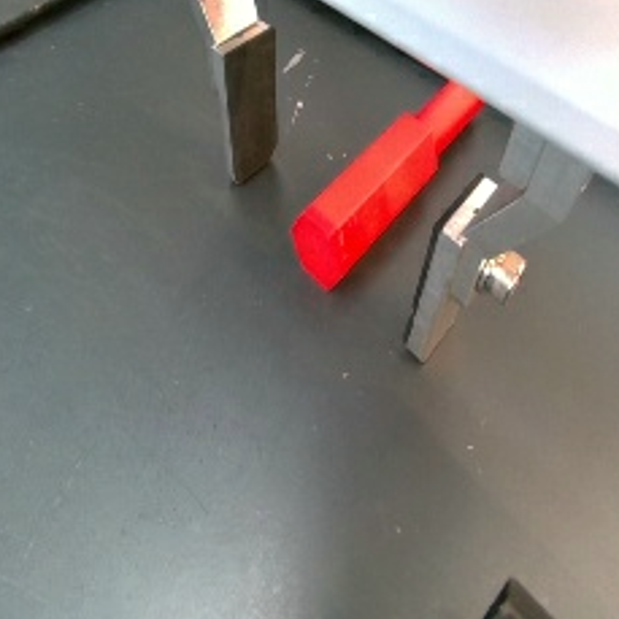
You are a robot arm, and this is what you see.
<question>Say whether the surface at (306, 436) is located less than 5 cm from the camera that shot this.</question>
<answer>No</answer>
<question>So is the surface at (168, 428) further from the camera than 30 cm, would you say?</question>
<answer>No</answer>
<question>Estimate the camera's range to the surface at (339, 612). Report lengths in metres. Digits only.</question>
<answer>0.100</answer>
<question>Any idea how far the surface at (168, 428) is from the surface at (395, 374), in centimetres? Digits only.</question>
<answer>6.8</answer>
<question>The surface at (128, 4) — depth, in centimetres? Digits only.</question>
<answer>23.4</answer>
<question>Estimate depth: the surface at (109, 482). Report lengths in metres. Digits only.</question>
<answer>0.113</answer>
